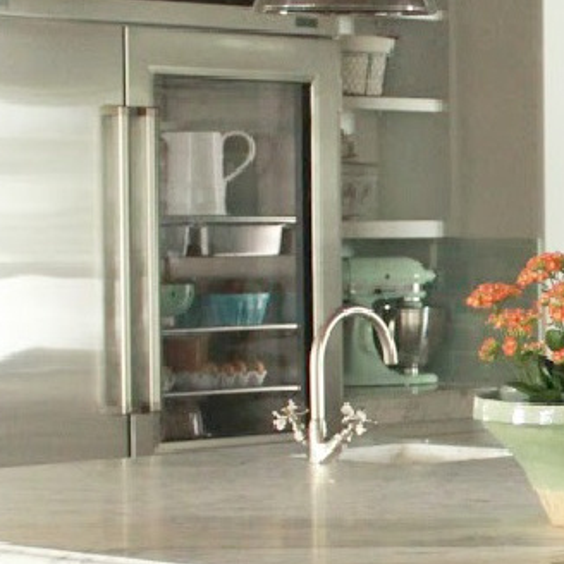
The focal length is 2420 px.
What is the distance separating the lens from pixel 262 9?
12.4 ft

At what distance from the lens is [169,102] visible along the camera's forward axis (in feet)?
18.3

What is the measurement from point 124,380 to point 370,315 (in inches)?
55.3

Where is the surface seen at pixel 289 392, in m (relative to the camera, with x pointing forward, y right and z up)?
(5.83, 0.02, -0.27)

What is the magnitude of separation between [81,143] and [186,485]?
1.77m

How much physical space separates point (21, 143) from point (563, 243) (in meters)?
1.82

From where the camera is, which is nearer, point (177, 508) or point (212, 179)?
point (177, 508)

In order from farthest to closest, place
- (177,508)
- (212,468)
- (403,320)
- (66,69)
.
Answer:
(403,320), (66,69), (212,468), (177,508)

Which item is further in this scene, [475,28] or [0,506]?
[475,28]

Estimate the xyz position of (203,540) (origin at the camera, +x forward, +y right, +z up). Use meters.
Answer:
(3.01, -0.10, -0.32)

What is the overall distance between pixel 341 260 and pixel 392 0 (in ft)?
7.56

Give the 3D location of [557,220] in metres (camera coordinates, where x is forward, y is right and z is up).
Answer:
(6.42, 0.73, 0.16)

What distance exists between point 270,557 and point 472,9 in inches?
153

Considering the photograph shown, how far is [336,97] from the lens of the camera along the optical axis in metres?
5.91

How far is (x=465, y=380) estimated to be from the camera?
648cm

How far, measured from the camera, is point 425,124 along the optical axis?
658 centimetres

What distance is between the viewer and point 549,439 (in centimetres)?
306

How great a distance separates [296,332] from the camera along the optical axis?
19.2ft

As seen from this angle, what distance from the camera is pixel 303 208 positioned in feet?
19.2

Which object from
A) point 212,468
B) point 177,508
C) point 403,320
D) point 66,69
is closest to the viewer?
point 177,508

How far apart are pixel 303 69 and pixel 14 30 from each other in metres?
0.87

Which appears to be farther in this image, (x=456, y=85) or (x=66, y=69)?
(x=456, y=85)

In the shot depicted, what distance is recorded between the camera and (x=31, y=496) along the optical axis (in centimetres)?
359
